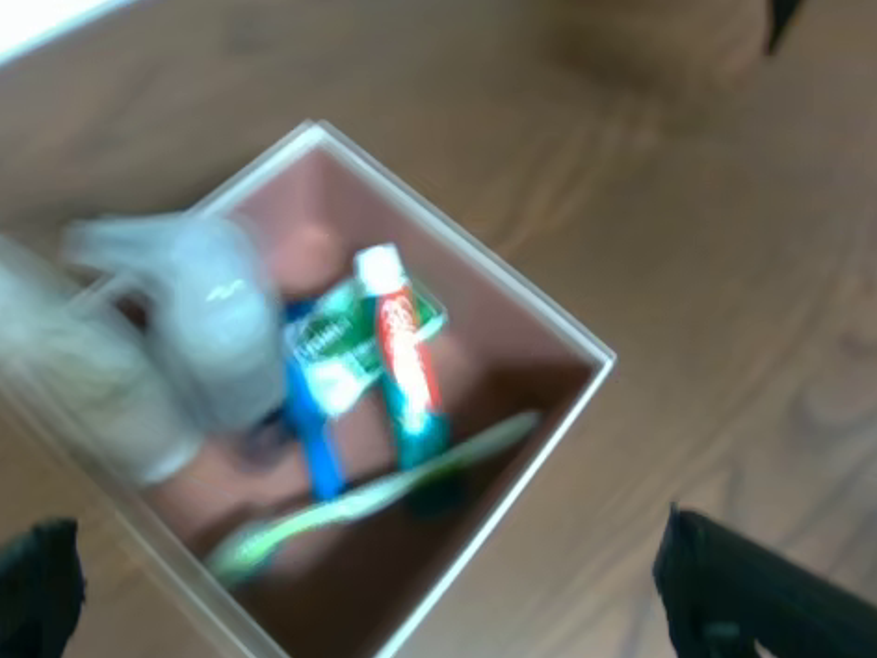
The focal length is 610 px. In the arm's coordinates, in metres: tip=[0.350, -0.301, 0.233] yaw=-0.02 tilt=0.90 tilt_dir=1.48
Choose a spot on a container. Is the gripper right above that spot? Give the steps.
Container: at (335, 606)
Spot straight below the gripper: (311, 591)
Error right in the picture ≈ 0.013 m
Error up in the picture ≈ -0.008 m
Picture right, in the arm's axes = (cos(yaw), sin(yaw)) = (cos(-0.02), sin(-0.02)) = (1.000, -0.020)
Picture up, in the arm's axes = (-sin(yaw), cos(yaw)) = (0.020, 1.000)
Move = error right × picture right + error up × picture up = 0.013 × (1.000, -0.020) + (-0.008) × (0.020, 1.000) = (0.013, -0.008) m
New position = tip + move = (0.350, -0.301) + (0.013, -0.008) = (0.363, -0.309) m
Distance to move = √(0.013² + (-0.008)²) = 0.015 m
Lined up (within 0.02 m)? 0.015 < 0.02, so yes
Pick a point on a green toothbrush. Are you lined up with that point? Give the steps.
Green toothbrush: at (238, 556)
Spot straight below the gripper: (311, 591)
Error right in the picture ≈ -0.035 m
Error up in the picture ≈ 0.014 m
Picture right, in the arm's axes = (cos(yaw), sin(yaw)) = (cos(-0.02), sin(-0.02)) = (1.000, -0.020)
Picture up, in the arm's axes = (-sin(yaw), cos(yaw)) = (0.020, 1.000)
Move = error right × picture right + error up × picture up = -0.035 × (1.000, -0.020) + 0.014 × (0.020, 1.000) = (-0.035, 0.015) m
New position = tip + move = (0.350, -0.301) + (-0.035, 0.015) = (0.315, -0.286) m
Distance to move = √((-0.035)² + 0.015²) = 0.038 m
Lined up (within 0.02 m)? 0.038 ≥ 0.02, so no
